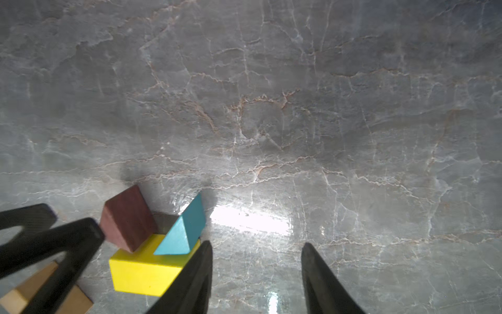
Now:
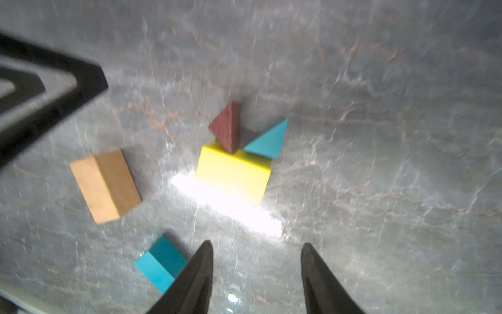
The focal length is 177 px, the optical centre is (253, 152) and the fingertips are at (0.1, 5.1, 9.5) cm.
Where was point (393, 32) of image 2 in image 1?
[274, 77]
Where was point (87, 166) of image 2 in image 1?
out of view
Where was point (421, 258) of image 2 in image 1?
[391, 298]
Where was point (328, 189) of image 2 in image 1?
[267, 252]
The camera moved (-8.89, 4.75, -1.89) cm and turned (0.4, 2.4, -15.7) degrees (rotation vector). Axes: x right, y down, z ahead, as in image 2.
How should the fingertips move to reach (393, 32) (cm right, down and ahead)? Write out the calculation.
Same point in image 1: (274, 77)
Lens distortion: small
Corrected for the turn = (274, 77) rotated by (-0.4, -2.4, 15.7) degrees = (286, 86)
Disparity in x = 286 - 393 = -107 px
Pixels from centre = 286 - 253 = 33 px
Depth = (focal length * move right - pixels from centre * move ahead) / disparity = (177 * (-8.89) - 33 * (-1.89)) / (-107) = (-1573.53 - (-62.37)) / (-107) = -1511.16 / (-107) = 14.1 cm
Right of the camera ≈ 11.2 cm
Down from the camera ≈ -9.0 cm
Offset = (right, down, depth) - fingertips = (11.2, -9.0, 14.1) - (0.1, 5.1, 9.5) = (11.1, -14.1, 4.6) cm
Would closing now pinch that exact spot? no
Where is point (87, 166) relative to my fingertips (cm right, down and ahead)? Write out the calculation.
Same point in image 1: out of view, so can't triangulate
Estimated depth ≈ 16.2 cm
Right of the camera ≈ -15.3 cm
Down from the camera ≈ 1.1 cm
Offset = (right, down, depth) - fingertips = (-15.3, 1.1, 16.2) - (0.1, 5.1, 9.5) = (-15.4, -4.0, 6.7) cm
Would closing now pinch that exact spot? no
